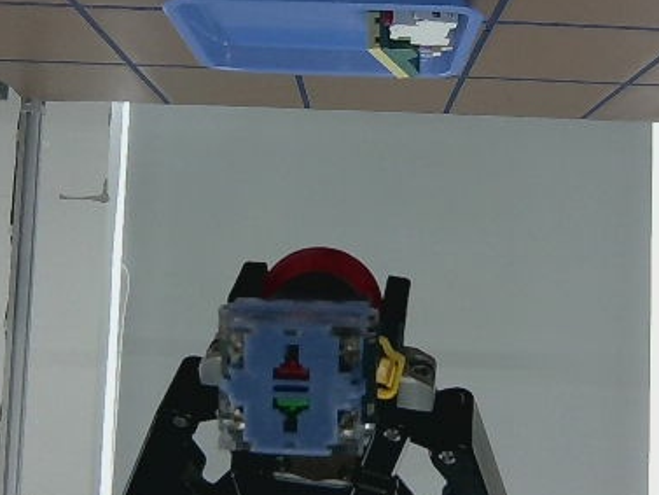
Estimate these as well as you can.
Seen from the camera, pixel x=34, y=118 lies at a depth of 140.5 centimeters.
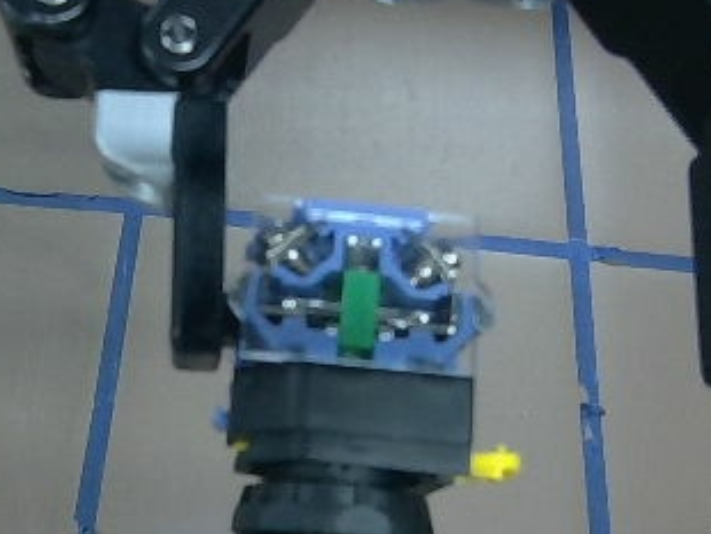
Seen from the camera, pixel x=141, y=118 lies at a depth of 15.4 centimeters.
